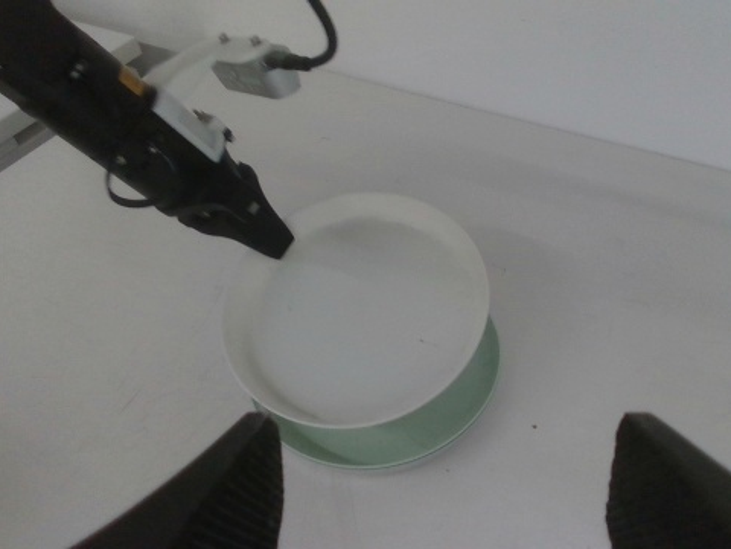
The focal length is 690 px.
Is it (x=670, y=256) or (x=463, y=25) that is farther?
(x=463, y=25)

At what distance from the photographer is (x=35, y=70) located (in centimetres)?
35.0

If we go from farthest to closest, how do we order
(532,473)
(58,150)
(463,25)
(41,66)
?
(58,150) > (463,25) > (532,473) > (41,66)

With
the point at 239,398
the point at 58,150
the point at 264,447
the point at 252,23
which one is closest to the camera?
the point at 264,447

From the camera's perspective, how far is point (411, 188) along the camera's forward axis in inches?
25.48

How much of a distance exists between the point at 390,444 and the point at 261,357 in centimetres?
10.7

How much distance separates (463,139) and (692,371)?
0.326 metres

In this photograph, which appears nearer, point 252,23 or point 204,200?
point 204,200

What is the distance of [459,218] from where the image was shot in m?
0.611

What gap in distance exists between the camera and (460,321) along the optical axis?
18.11 inches

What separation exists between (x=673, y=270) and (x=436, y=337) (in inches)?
8.64

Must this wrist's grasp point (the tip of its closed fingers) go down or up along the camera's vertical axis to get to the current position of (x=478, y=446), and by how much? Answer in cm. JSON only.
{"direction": "down", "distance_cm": 8.2}

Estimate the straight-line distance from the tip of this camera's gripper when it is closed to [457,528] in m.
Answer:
0.327

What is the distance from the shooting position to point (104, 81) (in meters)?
0.375

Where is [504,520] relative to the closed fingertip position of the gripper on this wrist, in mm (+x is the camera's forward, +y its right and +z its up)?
(299, 72, -118)

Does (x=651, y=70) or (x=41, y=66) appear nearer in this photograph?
(x=41, y=66)

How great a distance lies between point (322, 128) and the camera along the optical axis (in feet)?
2.412

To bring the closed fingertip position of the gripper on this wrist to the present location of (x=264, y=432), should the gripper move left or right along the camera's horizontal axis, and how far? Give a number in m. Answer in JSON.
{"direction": "left", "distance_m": 0.029}

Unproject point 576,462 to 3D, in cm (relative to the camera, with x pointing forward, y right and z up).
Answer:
(43.8, 13.6, -12.1)

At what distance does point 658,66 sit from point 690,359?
27.4 centimetres

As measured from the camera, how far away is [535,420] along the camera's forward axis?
463mm

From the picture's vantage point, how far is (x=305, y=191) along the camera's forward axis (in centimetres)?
66.2

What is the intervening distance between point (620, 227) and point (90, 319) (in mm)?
454

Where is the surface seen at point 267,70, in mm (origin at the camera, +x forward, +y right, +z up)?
(423, -59, 123)

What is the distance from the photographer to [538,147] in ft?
2.188

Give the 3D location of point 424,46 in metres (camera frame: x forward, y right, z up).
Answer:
(0.722, 0.062, 0.239)

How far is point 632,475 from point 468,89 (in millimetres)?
666
